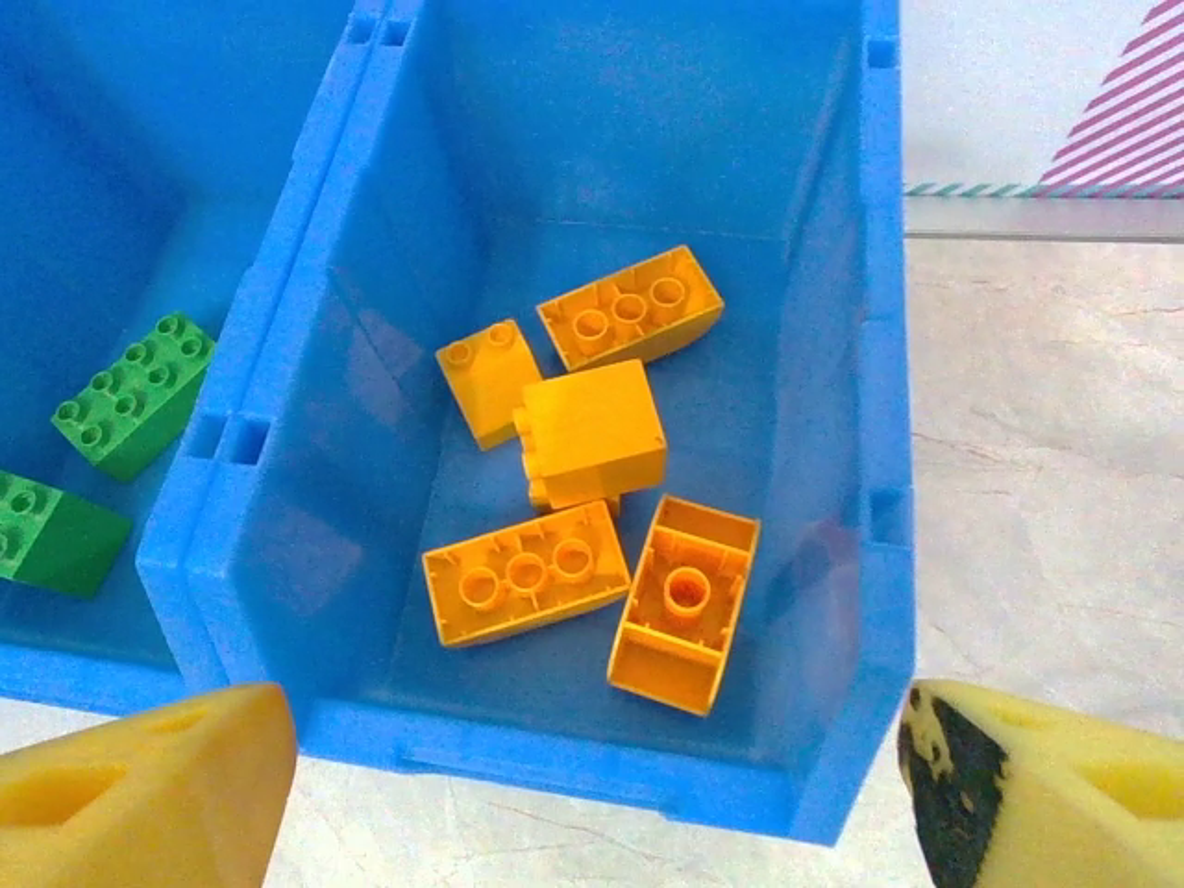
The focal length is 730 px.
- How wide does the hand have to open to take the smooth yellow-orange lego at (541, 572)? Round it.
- 3 cm
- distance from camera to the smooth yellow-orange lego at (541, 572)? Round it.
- 24 cm
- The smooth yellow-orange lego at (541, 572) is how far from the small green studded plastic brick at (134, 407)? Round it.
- 17 cm
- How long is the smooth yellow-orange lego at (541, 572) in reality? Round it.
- 6 cm
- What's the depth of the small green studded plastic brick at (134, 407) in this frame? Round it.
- 27 cm
